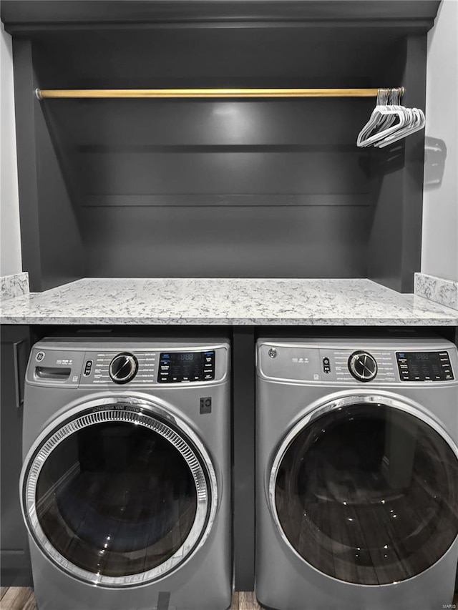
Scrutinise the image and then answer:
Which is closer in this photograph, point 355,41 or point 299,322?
point 299,322

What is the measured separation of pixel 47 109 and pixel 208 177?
0.78m

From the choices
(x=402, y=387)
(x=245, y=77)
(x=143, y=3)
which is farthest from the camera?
(x=245, y=77)

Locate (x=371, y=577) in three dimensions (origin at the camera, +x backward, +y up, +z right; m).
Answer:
(-1.37, -0.85, 0.44)

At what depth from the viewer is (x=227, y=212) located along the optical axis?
7.37 feet

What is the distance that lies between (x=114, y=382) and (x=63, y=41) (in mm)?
1391

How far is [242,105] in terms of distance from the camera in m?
2.17

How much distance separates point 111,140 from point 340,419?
5.73 ft

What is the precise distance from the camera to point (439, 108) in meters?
1.64

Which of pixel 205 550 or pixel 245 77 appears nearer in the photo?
pixel 205 550

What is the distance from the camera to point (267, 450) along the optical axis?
4.53ft

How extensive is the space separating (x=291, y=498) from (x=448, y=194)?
119cm

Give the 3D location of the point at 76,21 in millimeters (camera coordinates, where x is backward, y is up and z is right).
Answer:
(-1654, 1065, -572)

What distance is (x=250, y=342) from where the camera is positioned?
144cm

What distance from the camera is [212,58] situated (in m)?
1.89

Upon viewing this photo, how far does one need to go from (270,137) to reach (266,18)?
0.63 meters

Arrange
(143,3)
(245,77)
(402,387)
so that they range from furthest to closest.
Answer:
(245,77) > (143,3) > (402,387)

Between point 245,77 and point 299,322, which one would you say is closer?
point 299,322

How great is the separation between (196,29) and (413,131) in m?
0.90

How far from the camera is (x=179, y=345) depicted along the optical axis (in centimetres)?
141

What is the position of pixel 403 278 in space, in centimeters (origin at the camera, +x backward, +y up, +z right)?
(-180, 11, 72)

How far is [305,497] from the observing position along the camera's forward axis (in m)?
1.36

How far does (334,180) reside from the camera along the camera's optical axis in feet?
7.27
